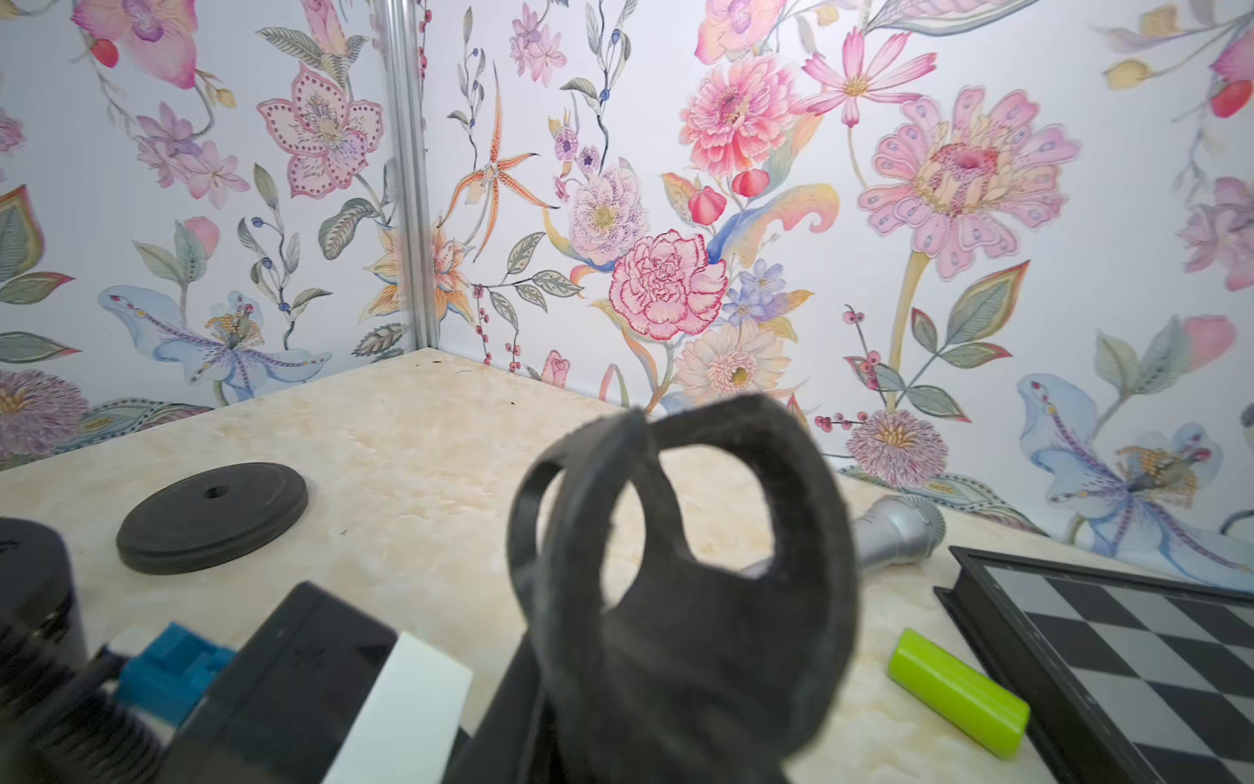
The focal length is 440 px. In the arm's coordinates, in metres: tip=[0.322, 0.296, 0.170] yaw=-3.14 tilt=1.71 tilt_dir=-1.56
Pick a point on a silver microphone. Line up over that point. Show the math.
Silver microphone: pixel (899, 532)
Spot straight below the gripper: below the picture
Error right in the picture ≈ 0.227 m
Error up in the picture ≈ 0.215 m
Picture right, in the arm's axes = (cos(yaw), sin(yaw)) = (cos(-3.14), sin(-3.14)) = (-1.000, -0.002)
Picture up, in the arm's axes = (-sin(yaw), cos(yaw)) = (0.002, -1.000)
Move = error right × picture right + error up × picture up = 0.227 × (-1.000, -0.002) + 0.215 × (0.002, -1.000) = (-0.227, -0.215) m
Target = tip + move = (0.322, 0.296) + (-0.227, -0.215) = (0.095, 0.081) m
Distance to move = √((-0.227)² + (-0.215)²) = 0.313 m
Already lined up (within 0.02 m)? 0.313 ≥ 0.02, so no
